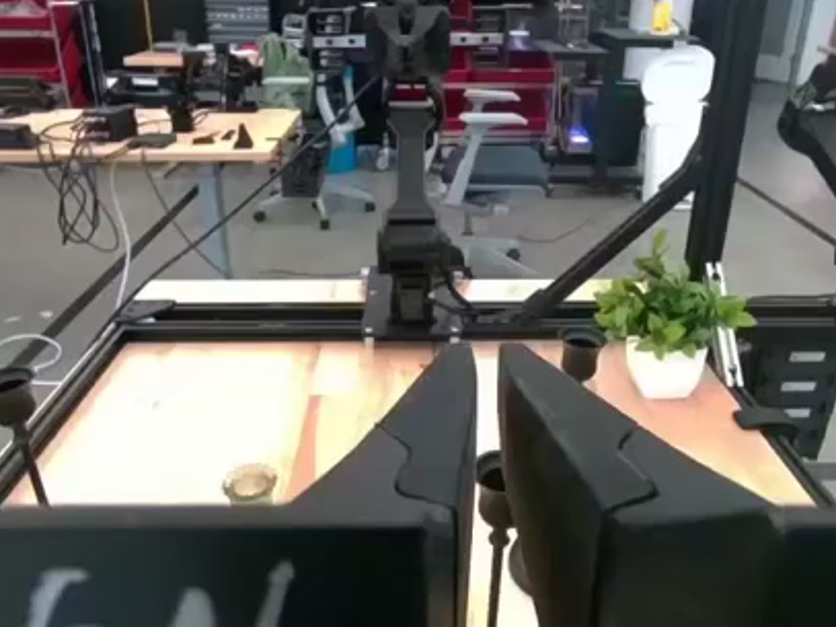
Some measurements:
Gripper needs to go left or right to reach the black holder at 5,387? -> left
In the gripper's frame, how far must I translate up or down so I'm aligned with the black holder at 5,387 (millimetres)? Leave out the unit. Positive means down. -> 153
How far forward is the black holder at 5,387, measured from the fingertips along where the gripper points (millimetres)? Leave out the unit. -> 256
